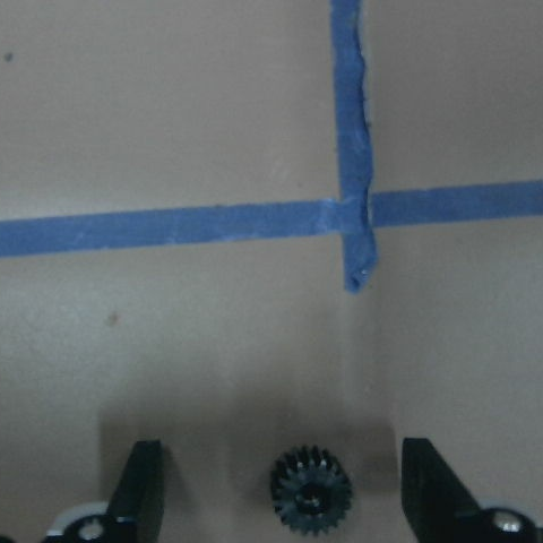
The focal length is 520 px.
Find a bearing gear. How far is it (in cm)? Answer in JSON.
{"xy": [310, 490], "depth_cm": 14.7}
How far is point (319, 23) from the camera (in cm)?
14.6
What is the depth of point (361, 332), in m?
0.152
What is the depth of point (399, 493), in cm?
15.5
